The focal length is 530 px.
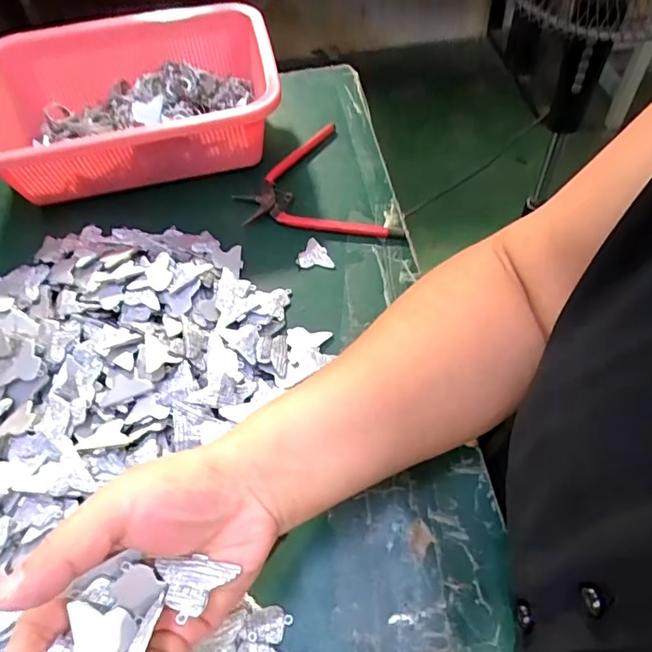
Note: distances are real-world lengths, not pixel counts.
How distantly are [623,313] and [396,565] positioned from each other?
0.172 m

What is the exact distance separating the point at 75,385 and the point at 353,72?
41.6cm

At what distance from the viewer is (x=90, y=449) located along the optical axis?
0.312 meters

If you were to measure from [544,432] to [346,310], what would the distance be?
185 mm

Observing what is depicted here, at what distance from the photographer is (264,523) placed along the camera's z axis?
0.238 meters

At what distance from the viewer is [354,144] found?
0.499m

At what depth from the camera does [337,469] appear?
25.6cm

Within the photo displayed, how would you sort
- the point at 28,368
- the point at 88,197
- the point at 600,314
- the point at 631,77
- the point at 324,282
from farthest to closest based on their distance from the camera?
the point at 631,77, the point at 88,197, the point at 324,282, the point at 28,368, the point at 600,314

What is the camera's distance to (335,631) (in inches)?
10.45

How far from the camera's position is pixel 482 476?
1.007 feet

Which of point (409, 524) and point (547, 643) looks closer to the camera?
point (547, 643)

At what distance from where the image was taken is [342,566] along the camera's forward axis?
28.5cm

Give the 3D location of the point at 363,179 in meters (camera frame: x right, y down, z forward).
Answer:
(0.033, -0.131, 0.469)

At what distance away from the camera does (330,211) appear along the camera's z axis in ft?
1.476

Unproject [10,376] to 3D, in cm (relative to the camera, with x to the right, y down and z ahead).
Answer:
(-20.6, 3.3, 34.4)

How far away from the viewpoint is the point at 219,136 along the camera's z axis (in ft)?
1.412

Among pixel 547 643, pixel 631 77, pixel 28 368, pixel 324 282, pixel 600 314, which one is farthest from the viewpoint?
pixel 631 77

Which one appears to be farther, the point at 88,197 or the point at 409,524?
the point at 88,197

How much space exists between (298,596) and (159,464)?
0.114 metres

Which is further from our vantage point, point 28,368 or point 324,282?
point 324,282

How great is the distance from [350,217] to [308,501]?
0.869ft

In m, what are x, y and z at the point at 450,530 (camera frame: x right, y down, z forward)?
(0.068, 0.113, 0.289)

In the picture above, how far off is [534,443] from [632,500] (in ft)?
0.188
